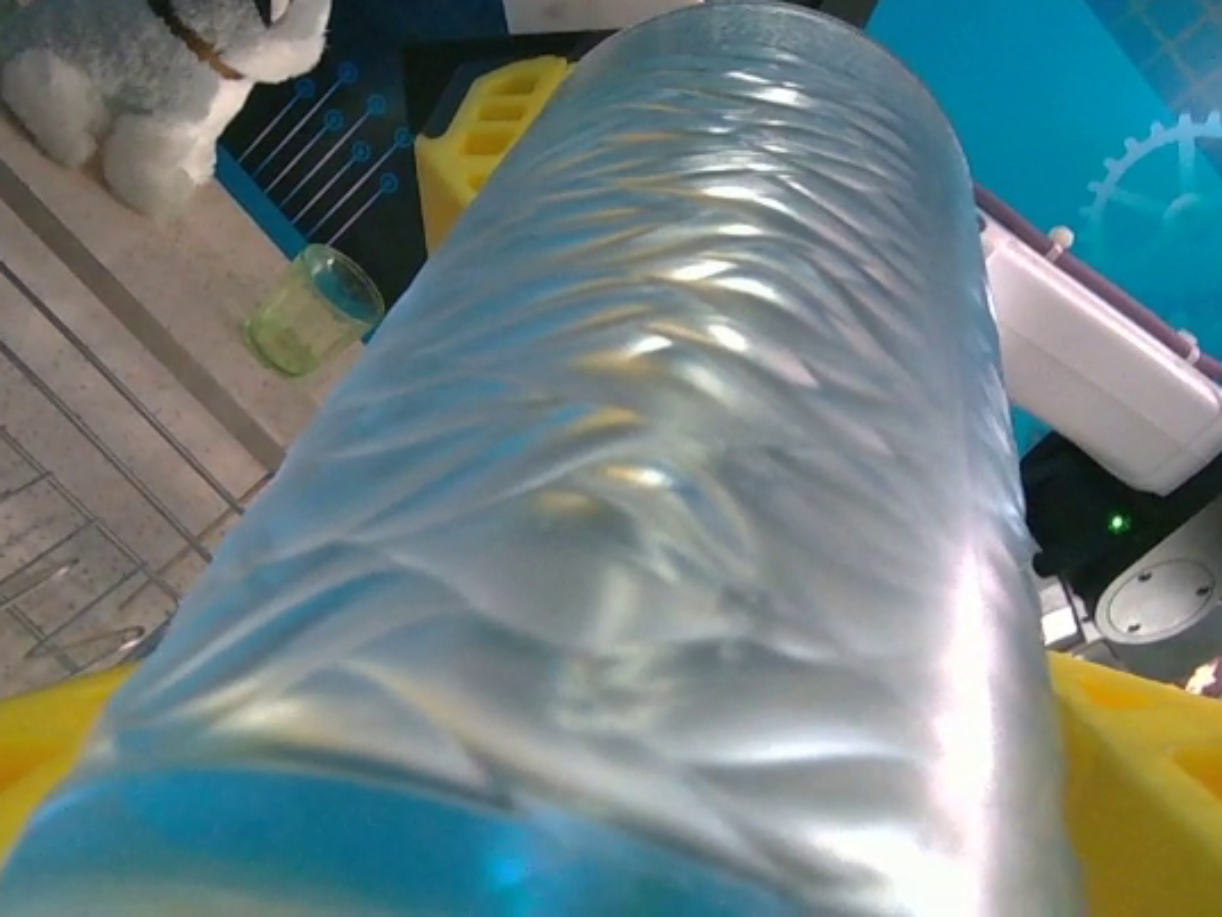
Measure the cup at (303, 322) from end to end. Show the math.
Actual span ≈ 9.7 cm
Endpoints: (264, 362), (359, 267)
Span in the image = √((359 - 264)² + (362 - 267)²) = 134 px
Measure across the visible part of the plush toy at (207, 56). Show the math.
Actual span ≈ 21.1 cm
Endpoints: (15, 112), (325, 22)
Span in the image = √((325 - 15)² + (112 - 22)²) = 323 px
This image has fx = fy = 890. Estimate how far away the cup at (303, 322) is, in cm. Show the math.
Distance = focal length × actual span / span in the image = 890 × 9.7 / 134 = 64.4 cm
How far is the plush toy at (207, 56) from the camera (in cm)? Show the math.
Distance = focal length × actual span / span in the image = 890 × 21.1 / 323 = 58.1 cm
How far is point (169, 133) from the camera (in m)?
0.600
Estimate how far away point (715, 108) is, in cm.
12.5
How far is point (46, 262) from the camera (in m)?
0.532
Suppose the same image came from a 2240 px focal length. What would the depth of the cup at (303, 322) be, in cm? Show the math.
Distance = focal length × actual span / span in the image = 2240 × 9.7 / 134 = 162.1 cm
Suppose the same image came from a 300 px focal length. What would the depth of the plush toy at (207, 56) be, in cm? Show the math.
Distance = focal length × actual span / span in the image = 300 × 21.1 / 323 = 19.6 cm
